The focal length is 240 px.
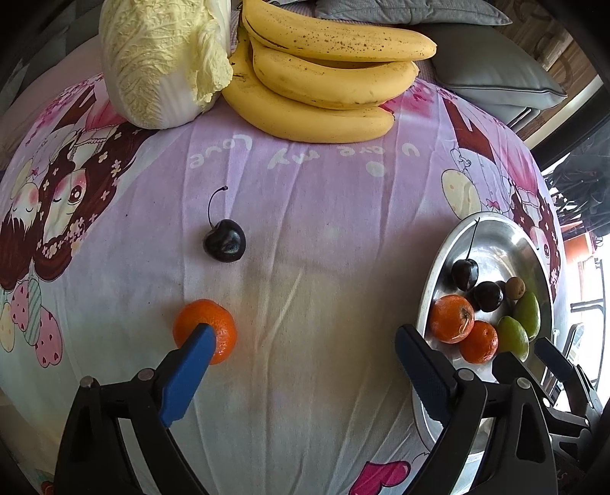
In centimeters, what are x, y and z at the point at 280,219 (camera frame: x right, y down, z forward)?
(-1.7, -3.1, 16.7)

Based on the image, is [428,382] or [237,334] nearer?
[428,382]

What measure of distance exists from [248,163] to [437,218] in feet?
0.551

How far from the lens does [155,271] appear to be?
146 mm

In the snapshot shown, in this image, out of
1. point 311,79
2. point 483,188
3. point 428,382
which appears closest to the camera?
point 428,382

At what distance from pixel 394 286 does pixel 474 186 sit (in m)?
0.165

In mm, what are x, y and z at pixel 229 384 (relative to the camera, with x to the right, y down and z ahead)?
(-50, 83, 137)

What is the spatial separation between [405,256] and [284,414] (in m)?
0.147

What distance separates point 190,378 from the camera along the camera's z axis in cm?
7.9

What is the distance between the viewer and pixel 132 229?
5.88 inches

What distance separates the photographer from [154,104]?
4.88 inches

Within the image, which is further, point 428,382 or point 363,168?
point 363,168

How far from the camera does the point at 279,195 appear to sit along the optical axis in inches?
6.74

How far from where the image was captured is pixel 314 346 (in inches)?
5.90

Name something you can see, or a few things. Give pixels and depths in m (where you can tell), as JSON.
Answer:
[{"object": "loose cherry", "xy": [224, 241], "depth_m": 0.142}, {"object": "napa cabbage", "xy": [160, 61]}, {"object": "loose tangerine", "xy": [217, 324]}, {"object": "bowl", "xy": [496, 236], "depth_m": 0.175}]

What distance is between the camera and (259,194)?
0.556ft

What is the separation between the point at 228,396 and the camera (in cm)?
13.4

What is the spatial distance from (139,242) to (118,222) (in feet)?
0.110
